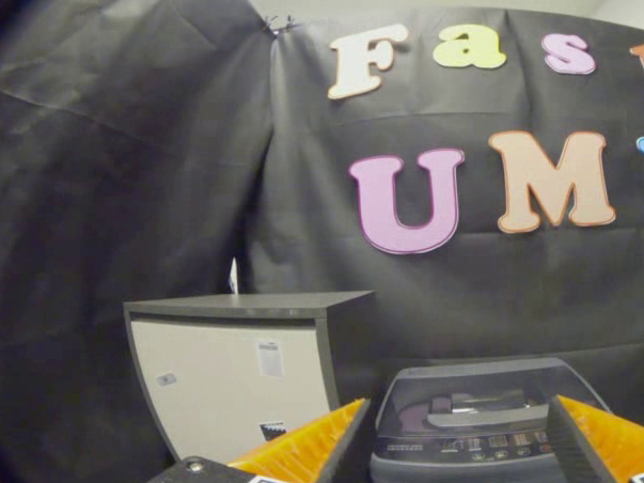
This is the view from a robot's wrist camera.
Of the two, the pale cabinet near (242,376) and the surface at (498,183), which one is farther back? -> The surface at (498,183).
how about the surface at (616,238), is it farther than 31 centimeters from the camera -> Yes.
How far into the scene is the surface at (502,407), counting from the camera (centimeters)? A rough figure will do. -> 44 centimeters.
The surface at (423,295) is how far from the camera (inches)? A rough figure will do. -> 33 inches.
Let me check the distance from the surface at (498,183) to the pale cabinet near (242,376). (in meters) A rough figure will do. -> 0.74 meters.
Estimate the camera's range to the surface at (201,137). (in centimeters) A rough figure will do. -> 79 centimeters.
